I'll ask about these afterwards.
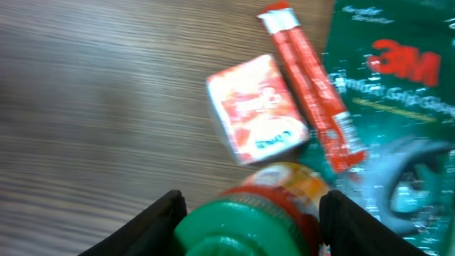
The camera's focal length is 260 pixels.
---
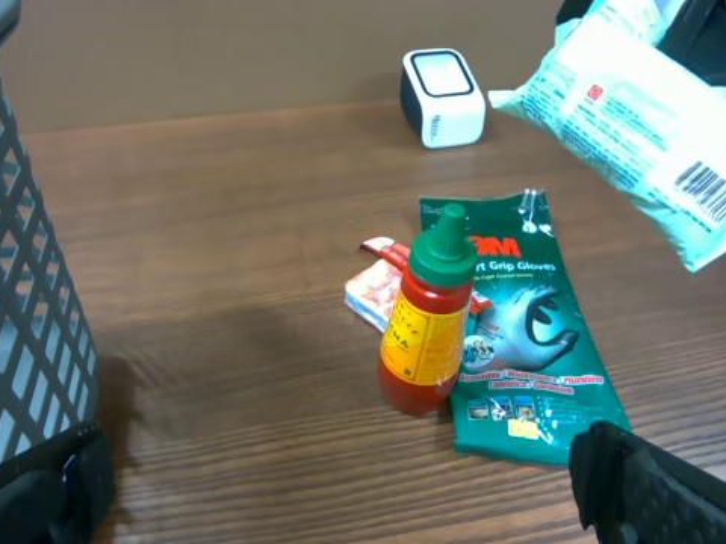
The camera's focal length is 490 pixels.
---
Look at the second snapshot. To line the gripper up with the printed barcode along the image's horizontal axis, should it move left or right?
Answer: right
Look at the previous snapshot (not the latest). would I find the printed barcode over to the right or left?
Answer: right
